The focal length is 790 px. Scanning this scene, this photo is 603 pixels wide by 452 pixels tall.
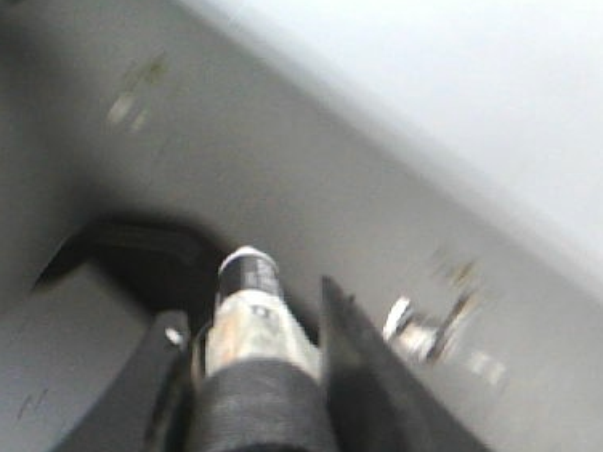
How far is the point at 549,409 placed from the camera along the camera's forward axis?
1.012 meters

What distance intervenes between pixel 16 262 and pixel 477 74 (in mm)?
952

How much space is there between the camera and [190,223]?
3.594 feet

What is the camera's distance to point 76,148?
1123mm

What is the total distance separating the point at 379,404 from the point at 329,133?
982 mm

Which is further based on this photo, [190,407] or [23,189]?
[23,189]

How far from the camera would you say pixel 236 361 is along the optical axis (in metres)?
0.096

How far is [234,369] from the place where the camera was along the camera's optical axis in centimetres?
9.4

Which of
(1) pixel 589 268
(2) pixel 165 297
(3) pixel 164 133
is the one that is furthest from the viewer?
(3) pixel 164 133

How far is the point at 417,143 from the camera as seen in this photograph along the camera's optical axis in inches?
15.86

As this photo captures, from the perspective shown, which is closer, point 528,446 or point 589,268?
point 589,268

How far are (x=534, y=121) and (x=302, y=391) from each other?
26.8 cm

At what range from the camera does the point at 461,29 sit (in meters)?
0.325

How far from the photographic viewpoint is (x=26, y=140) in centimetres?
113.7

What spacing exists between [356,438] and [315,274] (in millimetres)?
985

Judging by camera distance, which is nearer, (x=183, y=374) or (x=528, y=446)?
(x=183, y=374)

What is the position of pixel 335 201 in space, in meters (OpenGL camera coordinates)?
(0.046, 0.033, -1.058)

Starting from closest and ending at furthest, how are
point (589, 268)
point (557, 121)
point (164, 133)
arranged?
point (557, 121)
point (589, 268)
point (164, 133)

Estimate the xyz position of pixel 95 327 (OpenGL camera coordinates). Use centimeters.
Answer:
(-22.2, -10.9, -85.2)

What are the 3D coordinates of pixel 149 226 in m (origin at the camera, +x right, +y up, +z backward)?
(-0.204, -0.001, -1.057)

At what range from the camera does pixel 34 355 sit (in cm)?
77.1

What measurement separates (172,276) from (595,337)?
51.8 centimetres

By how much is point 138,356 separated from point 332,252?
965mm
